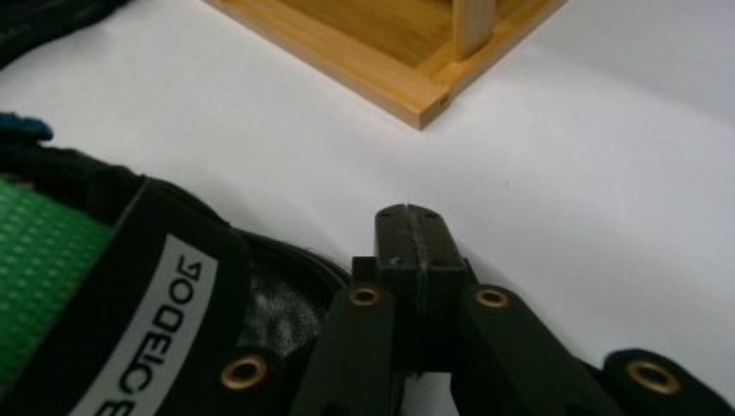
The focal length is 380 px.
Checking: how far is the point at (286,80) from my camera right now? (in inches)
Approximately 7.5 inches
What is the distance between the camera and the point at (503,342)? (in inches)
Approximately 2.3 inches
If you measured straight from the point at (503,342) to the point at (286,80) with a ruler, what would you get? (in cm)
Approximately 17.0 centimetres
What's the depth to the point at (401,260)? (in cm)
Approximately 7.7 centimetres
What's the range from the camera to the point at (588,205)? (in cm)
Approximately 12.9 centimetres
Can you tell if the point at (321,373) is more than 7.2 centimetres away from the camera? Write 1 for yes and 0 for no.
0
